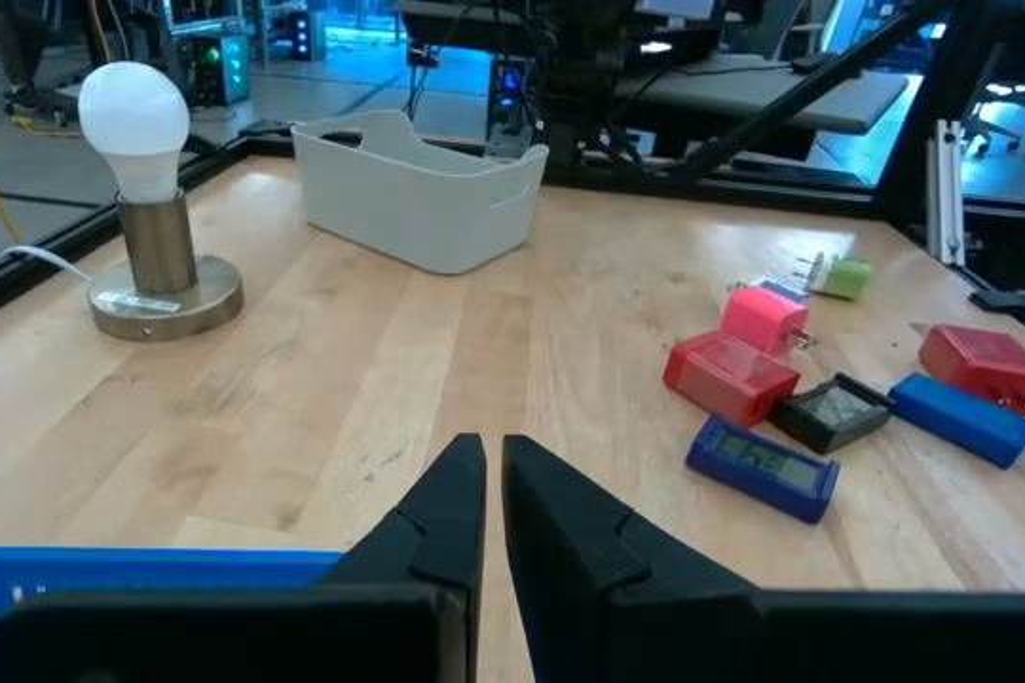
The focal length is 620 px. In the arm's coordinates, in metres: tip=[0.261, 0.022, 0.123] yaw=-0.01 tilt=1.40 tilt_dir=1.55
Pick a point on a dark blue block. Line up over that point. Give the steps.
Dark blue block: pixel (967, 420)
Spot straight below the gripper: below the image
Gap right in the image ≈ 0.291 m
Gap up in the image ≈ 0.188 m
Image right, in the arm's axes = (cos(yaw), sin(yaw)) = (cos(-0.01), sin(-0.01)) = (1.000, -0.010)
Image up, in the arm's axes = (-sin(yaw), cos(yaw)) = (0.010, 1.000)
Move = gap right × image right + gap up × image up = 0.291 × (1.000, -0.010) + 0.188 × (0.010, 1.000) = (0.293, 0.185) m
New position = tip + move = (0.261, 0.022) + (0.293, 0.185) = (0.554, 0.207) m
Length of the move = √(0.293² + 0.185²) = 0.347 m
Lined up to begin with (within 0.02 m)? 0.347 ≥ 0.02, so no
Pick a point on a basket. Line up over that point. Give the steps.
Basket: pixel (426, 202)
Spot straight below the gripper: below the image
Gap right in the image ≈ -0.015 m
Gap up in the image ≈ 0.369 m
Image right, in the arm's axes = (cos(yaw), sin(yaw)) = (cos(-0.01), sin(-0.01)) = (1.000, -0.010)
Image up, in the arm's axes = (-sin(yaw), cos(yaw)) = (0.010, 1.000)
Move = gap right × image right + gap up × image up = -0.015 × (1.000, -0.010) + 0.369 × (0.010, 1.000) = (-0.011, 0.369) m
New position = tip + move = (0.261, 0.022) + (-0.011, 0.369) = (0.250, 0.391) m
Length of the move = √((-0.011)² + 0.369²) = 0.369 m
Lined up to begin with (within 0.02 m)? 0.369 ≥ 0.02, so no
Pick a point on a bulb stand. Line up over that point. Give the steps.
Bulb stand: pixel (166, 295)
Spot straight below the gripper: below the image
Gap right in the image ≈ -0.183 m
Gap up in the image ≈ 0.280 m
Image right, in the arm's axes = (cos(yaw), sin(yaw)) = (cos(-0.01), sin(-0.01)) = (1.000, -0.010)
Image up, in the arm's axes = (-sin(yaw), cos(yaw)) = (0.010, 1.000)
Move = gap right × image right + gap up × image up = -0.183 × (1.000, -0.010) + 0.280 × (0.010, 1.000) = (-0.180, 0.282) m
New position = tip + move = (0.261, 0.022) + (-0.180, 0.282) = (0.081, 0.304) m
Length of the move = √((-0.180)² + 0.282²) = 0.335 m
Lined up to begin with (within 0.02 m)? 0.335 ≥ 0.02, so no
